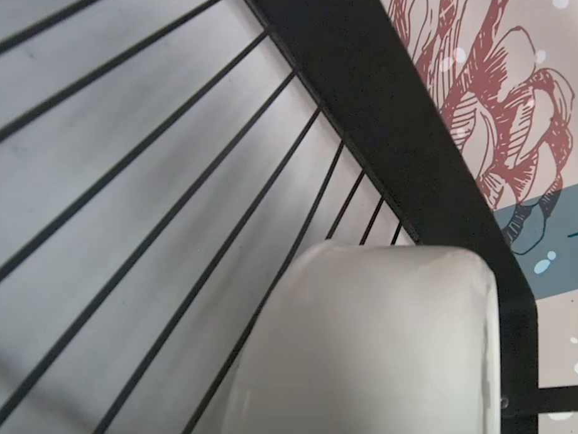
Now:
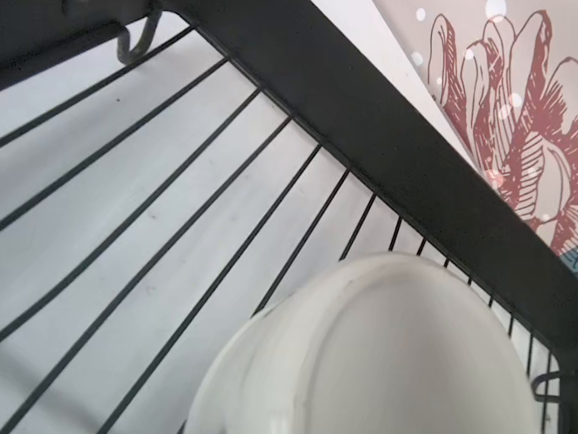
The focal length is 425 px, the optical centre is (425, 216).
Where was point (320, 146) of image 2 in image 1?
[265, 36]
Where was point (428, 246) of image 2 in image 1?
[363, 179]
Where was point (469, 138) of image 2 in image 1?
hidden
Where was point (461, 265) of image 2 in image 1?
[393, 206]
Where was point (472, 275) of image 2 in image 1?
[401, 218]
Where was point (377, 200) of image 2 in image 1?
[319, 117]
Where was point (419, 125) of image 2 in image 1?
[389, 42]
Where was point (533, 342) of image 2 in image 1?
hidden
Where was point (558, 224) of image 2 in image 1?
hidden
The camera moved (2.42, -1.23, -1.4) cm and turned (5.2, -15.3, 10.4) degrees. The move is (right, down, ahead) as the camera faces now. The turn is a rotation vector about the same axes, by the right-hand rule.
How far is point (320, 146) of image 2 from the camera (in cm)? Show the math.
Same point in image 1: (265, 36)
Lens distortion: small, but non-square pixels can throw off triangulation
Depth by eye ≈ 20.9 cm
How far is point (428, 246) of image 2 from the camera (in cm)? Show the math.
Same point in image 1: (363, 179)
Lens distortion: small
Without the rotation = (363, 179) rotated by (-5.2, 15.3, -10.4) degrees = (475, 219)
Disparity in x = 475 - 428 = 47 px
Pixels from centre = 475 - 425 = 50 px
Depth = (focal length * move right - pixels from centre * move ahead) / disparity = (425 * 2.42 - 50 * (-1.4)) / 47 = (1028.5 - (-70)) / 47 = 1098.5 / 47 = 23.4 cm
